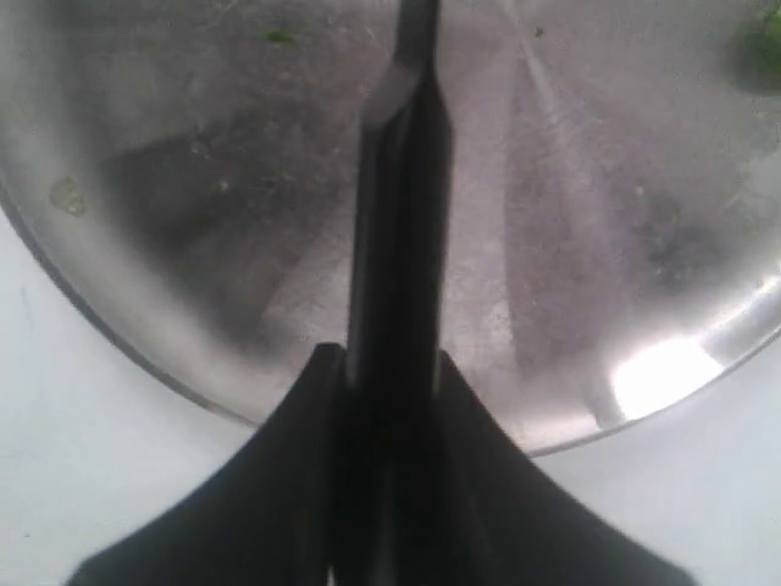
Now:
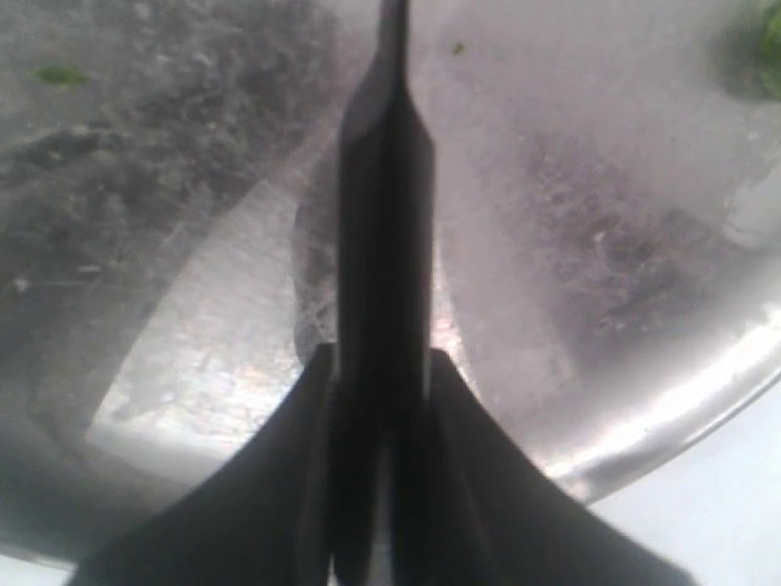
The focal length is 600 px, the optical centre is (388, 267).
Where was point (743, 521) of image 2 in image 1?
out of view
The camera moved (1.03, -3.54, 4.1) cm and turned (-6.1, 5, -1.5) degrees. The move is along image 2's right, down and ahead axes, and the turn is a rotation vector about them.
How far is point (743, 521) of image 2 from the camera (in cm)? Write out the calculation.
Same point in image 1: out of view, so can't triangulate
Depth by eye ≈ 24.1 cm
